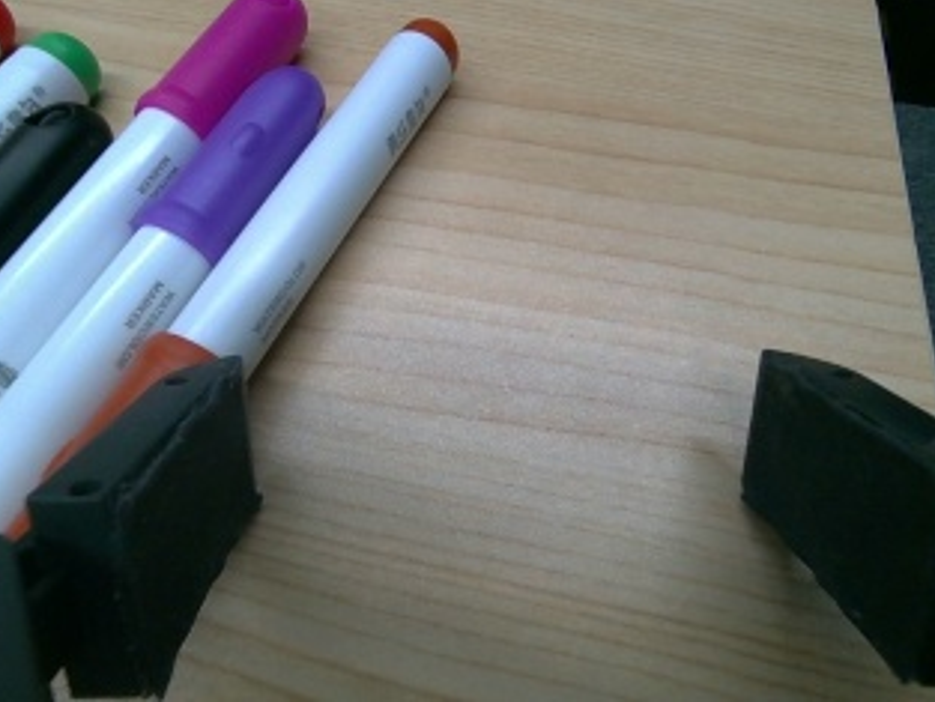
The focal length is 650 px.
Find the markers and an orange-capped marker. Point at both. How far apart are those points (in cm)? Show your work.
Markers: at (37, 255), depth ≈ 10.2 cm
Orange-capped marker: at (306, 210), depth ≈ 11.0 cm
Offset across the image ≈ 4.2 cm
Depth offset = 11.0 - 10.2 = 0.8 cm
Straight-line distance = √(offset across the image² + depth offset²) = √(4.2² + 0.8²) = 4.3 cm
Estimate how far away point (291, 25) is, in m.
0.135
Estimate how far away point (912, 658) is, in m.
0.063
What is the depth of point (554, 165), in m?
0.136
